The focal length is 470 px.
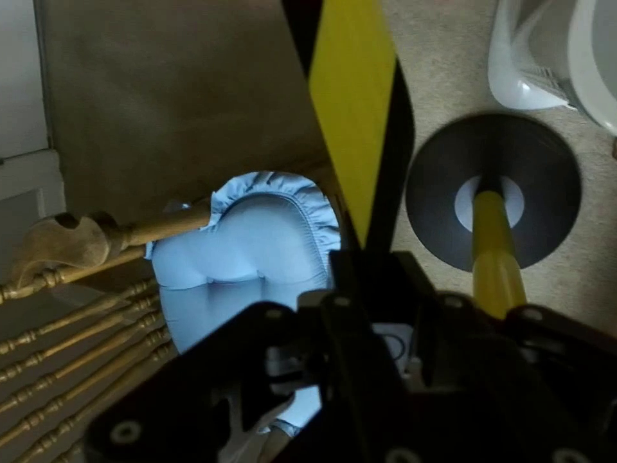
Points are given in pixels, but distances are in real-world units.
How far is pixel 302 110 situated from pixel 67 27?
2.249 feet

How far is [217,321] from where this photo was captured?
2.765 feet

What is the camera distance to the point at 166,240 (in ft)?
2.676

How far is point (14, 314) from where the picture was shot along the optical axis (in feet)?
2.553

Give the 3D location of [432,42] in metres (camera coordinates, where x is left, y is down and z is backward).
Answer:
(-0.254, -0.387, -0.984)

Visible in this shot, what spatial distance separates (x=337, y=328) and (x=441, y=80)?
3.261ft

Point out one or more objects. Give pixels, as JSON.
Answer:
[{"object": "rope", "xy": [357, 116]}]

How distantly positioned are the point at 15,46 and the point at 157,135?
420mm

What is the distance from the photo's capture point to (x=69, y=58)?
1259mm

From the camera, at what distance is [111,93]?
49.67 inches

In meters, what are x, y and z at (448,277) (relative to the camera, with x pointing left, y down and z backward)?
(-0.335, 0.110, -1.149)

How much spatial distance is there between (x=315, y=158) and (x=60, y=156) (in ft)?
2.646

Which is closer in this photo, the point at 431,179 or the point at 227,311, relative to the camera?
the point at 227,311

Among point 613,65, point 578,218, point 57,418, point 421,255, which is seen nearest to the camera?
point 613,65

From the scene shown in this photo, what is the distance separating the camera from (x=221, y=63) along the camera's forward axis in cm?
113.7

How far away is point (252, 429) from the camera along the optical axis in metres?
0.113

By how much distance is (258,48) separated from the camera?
1.097 m

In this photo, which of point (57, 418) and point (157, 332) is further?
point (157, 332)
